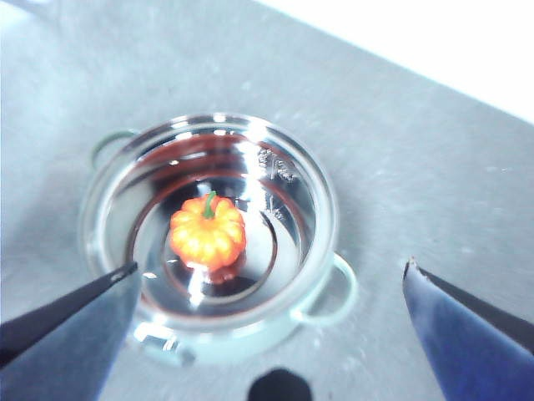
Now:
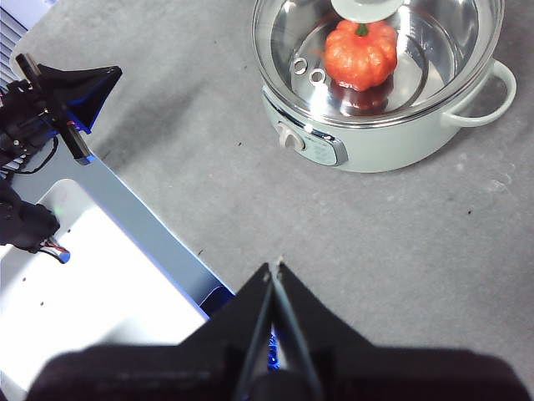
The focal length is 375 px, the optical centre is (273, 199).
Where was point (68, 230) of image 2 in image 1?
out of view
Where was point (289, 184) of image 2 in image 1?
[130, 378]
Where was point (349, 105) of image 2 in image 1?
[200, 280]
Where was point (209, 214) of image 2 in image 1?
out of view
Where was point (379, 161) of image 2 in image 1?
[232, 356]
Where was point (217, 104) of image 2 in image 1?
[42, 273]
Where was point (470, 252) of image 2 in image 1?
out of view
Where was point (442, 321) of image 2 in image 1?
out of view
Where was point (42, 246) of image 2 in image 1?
out of view
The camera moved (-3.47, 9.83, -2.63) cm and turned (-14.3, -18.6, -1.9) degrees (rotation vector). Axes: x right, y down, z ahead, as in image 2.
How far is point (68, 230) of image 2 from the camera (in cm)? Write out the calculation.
Match in image 1: out of view, so can't triangulate
Depth ≈ 56.8 cm
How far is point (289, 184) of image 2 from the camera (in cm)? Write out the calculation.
Match in image 1: (130, 378)
Lens distortion: small
With the camera's turn undone = (130, 378) rotated by (14.3, 18.6, 1.9) degrees = (261, 263)
Parallax in y = 263 − 184 = 79 px
Pixels from centre = 263 − 199 = 64 px
Depth = (focal length × move down − pixels from centre × move ahead) ÷ parallax = (375 × 9.83 − 64 × (-2.63)) ÷ 79 = (3686.25 − (-168.32)) ÷ 79 = 3854.57 ÷ 79 = 48.8 cm
